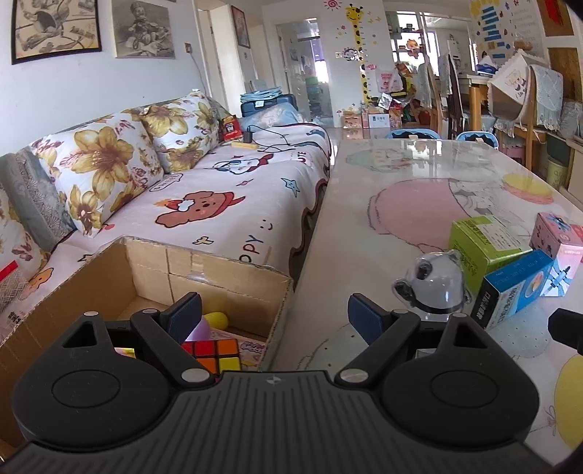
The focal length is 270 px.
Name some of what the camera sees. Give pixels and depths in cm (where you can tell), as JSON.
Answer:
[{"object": "carton", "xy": [226, 270], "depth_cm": 22.8}, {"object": "colour cube", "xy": [215, 353]}, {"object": "yellow egg", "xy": [217, 320], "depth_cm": 24.0}]

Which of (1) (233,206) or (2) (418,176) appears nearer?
(2) (418,176)

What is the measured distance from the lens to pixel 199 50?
1.64m

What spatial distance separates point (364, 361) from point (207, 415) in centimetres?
4.4

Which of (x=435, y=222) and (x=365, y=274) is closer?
(x=365, y=274)

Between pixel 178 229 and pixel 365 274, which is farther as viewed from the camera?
pixel 178 229

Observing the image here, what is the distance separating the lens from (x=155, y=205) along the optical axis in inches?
29.89

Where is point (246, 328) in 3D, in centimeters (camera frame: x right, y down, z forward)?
(-2.9, 9.2, 24.5)

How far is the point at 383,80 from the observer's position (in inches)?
123.97

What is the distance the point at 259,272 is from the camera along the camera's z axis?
0.721 ft

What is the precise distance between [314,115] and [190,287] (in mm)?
4727

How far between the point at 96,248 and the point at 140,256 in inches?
17.32

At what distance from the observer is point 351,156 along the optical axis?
2.154 ft

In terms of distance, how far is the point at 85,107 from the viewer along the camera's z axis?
32.81 inches

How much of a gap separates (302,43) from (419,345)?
473.9cm

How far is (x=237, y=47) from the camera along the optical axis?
229.1 cm

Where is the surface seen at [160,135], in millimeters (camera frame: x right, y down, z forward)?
(-470, -386, 983)

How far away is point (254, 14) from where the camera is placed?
9.210 feet
